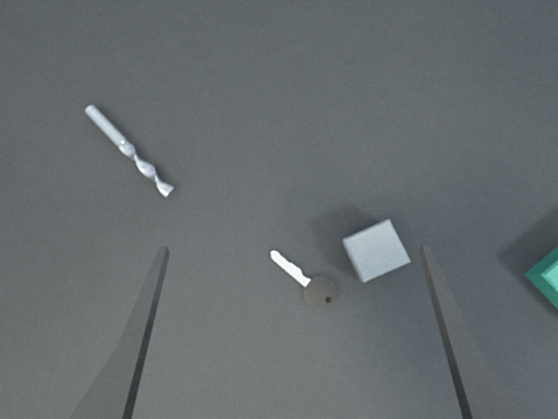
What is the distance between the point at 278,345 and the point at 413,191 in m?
0.135

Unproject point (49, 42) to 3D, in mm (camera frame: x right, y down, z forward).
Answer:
(-190, -139, 303)

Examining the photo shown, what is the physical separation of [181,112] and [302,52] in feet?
0.330

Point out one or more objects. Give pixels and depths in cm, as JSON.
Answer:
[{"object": "key", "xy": [313, 286], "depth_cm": 23.9}, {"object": "block", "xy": [375, 251], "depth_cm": 21.7}]

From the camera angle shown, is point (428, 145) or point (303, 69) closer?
point (428, 145)

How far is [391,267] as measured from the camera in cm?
21.4

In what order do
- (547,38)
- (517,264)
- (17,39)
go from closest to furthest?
(517,264), (547,38), (17,39)

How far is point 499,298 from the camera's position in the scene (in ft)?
0.739

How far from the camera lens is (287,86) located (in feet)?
0.878

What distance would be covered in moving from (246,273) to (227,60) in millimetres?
160

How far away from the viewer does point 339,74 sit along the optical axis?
26.3 cm

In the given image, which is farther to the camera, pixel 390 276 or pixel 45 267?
pixel 45 267

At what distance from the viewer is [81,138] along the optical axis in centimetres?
28.4

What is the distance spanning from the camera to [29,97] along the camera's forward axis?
0.297 meters

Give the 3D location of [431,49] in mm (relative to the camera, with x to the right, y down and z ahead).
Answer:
(107, -112, 257)

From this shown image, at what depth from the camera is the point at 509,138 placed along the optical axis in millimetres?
240

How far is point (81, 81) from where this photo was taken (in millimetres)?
293

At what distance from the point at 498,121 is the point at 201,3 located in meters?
0.237
